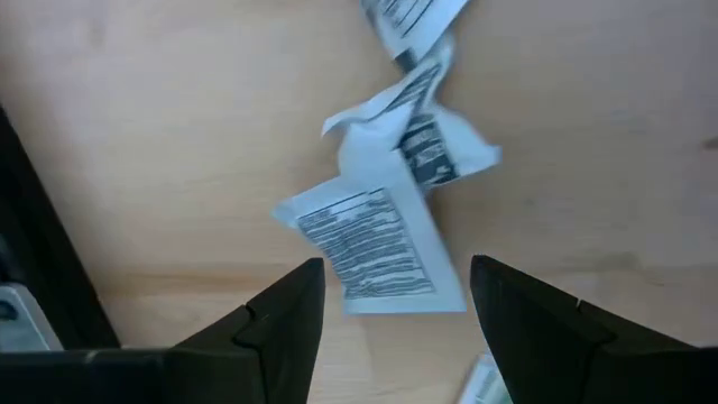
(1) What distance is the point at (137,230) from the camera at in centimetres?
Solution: 14.0
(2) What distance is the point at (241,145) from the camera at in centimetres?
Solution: 11.8
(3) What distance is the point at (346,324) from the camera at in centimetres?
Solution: 13.9
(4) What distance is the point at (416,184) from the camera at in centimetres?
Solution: 10.0
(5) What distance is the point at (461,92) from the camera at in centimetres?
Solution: 10.1
